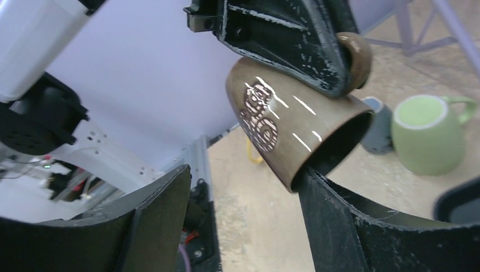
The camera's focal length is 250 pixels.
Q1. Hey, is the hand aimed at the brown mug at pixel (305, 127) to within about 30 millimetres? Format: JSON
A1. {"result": false}

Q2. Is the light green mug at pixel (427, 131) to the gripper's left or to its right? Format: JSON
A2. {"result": "right"}

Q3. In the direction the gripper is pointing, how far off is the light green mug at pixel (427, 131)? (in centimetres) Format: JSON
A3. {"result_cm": 12.8}

